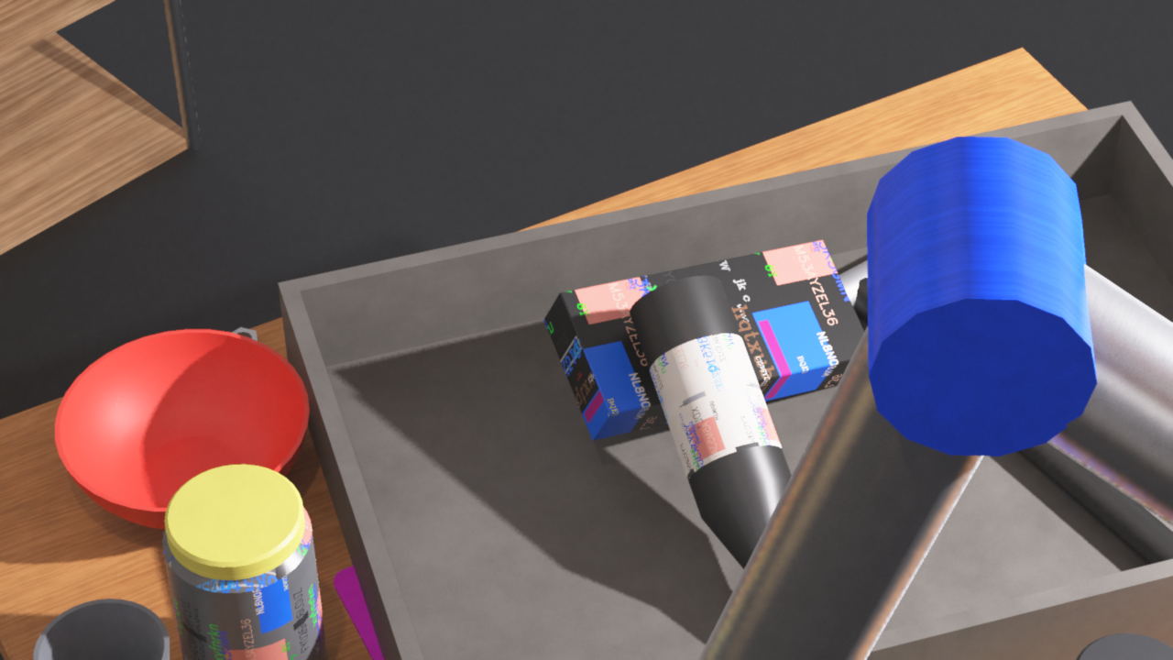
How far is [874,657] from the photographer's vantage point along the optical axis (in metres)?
1.543

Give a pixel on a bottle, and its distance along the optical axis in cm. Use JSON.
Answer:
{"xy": [713, 408], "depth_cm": 163.8}

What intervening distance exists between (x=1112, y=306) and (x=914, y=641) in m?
0.559

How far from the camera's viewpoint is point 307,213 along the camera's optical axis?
9.331 ft

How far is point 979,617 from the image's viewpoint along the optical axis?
1555mm

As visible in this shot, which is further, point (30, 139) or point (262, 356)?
point (30, 139)

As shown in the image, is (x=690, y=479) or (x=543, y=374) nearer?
(x=690, y=479)

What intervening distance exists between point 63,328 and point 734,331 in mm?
1220

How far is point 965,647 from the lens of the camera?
5.126ft

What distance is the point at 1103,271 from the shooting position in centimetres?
186.6

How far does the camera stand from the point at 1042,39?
303.6cm

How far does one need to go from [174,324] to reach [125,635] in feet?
3.870

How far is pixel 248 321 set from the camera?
2.728 meters

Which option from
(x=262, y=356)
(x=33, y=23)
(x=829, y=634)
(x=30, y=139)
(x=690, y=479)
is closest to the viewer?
(x=829, y=634)

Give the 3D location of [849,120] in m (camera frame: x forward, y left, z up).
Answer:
(1.989, -0.192, 0.152)

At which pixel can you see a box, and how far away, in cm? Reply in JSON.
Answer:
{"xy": [768, 310], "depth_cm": 175.2}

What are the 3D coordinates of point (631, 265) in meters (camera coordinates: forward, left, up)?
(1.831, -0.030, 0.043)

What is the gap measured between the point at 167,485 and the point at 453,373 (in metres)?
0.203

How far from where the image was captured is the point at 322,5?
309.7 centimetres
